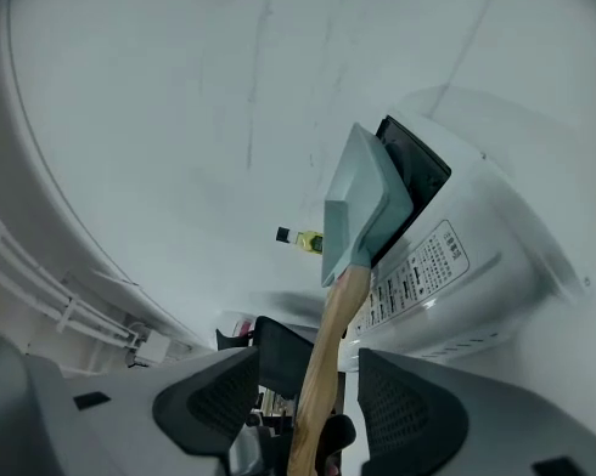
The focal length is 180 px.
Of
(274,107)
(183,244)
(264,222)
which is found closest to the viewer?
(274,107)

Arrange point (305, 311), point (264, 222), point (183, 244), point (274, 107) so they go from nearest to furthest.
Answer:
point (274, 107) < point (264, 222) < point (183, 244) < point (305, 311)

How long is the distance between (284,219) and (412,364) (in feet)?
1.491

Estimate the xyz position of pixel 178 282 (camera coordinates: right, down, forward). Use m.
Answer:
(-0.714, 0.247, 0.967)

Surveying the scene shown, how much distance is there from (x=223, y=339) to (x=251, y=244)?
0.570 metres

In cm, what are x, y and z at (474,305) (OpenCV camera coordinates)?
(9.6, 3.4, 7.0)

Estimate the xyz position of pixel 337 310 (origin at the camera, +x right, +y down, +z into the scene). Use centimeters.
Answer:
(3.2, 5.8, 13.9)

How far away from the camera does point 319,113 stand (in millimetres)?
296

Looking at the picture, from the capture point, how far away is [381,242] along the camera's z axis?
0.160 m

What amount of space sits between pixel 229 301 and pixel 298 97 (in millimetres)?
1066

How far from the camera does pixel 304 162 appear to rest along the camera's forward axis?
1.208 feet

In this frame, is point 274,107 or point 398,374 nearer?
point 398,374

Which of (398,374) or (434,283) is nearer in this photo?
(398,374)

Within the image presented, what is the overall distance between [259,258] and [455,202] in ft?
1.976

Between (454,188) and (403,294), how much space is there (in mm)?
84

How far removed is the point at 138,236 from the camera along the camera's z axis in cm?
69.2

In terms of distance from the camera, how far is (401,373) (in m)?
0.055

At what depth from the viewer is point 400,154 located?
0.596ft

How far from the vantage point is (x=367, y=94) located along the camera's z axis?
0.255 metres

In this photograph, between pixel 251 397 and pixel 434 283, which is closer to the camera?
pixel 251 397

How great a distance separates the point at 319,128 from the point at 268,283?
0.633 meters

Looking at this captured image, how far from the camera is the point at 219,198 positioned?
47.5 cm

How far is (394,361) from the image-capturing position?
0.212 ft
